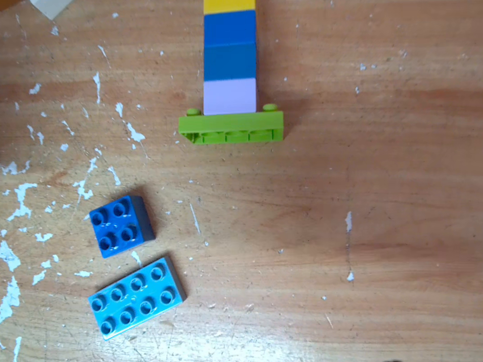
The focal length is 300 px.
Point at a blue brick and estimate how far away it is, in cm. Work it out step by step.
Pixel: (142, 295)
Endpoints: (95, 318), (177, 277)
Size in the image = √((177 - 95)² + (318 - 277)²) = 92 px
True size ≈ 6.6 cm
Distance from the camera = focal length · true size / size in the image = 300 · 6.6 / 92 = 21.5 cm
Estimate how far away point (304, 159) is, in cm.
20.5
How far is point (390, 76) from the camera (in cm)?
19.9
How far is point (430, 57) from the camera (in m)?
0.20
